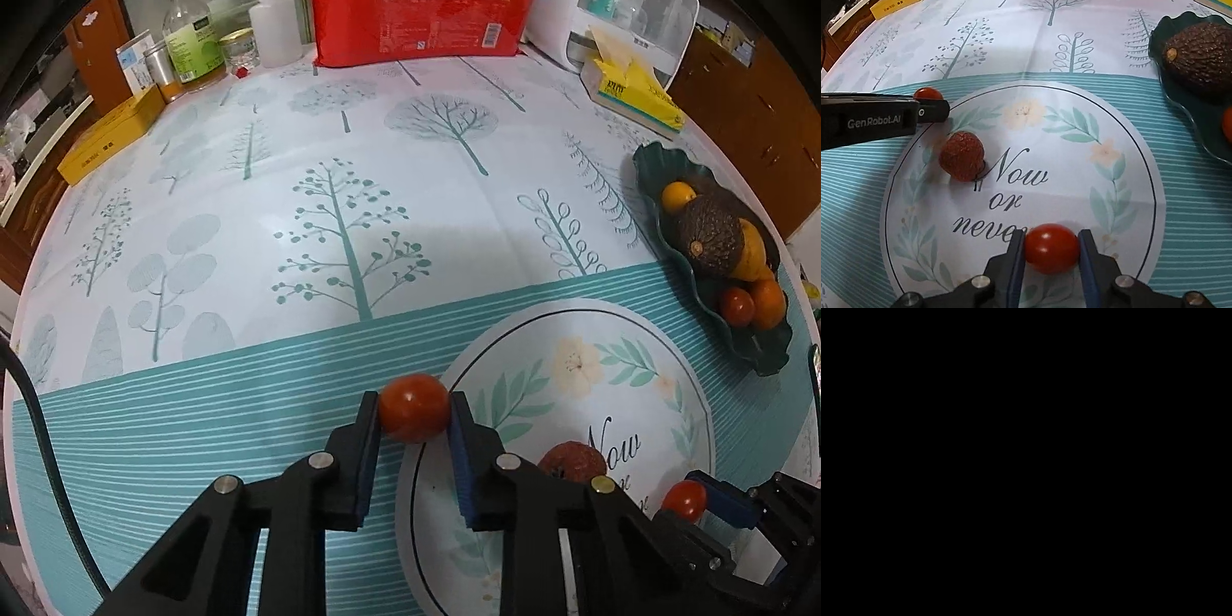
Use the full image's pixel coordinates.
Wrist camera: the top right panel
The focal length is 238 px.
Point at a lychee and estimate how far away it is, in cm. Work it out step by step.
Location: (962, 156)
Opposite edges: (948, 174), (980, 140)
Size in the image = sqrt((980 - 948)^2 + (174 - 140)^2) = 47 px
Actual size: about 2.9 cm
Distance = focal length * actual size / size in the image = 238 * 2.9 / 47 = 14.7 cm
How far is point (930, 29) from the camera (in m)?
0.278
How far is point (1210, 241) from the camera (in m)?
0.116
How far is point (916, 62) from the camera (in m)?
0.236
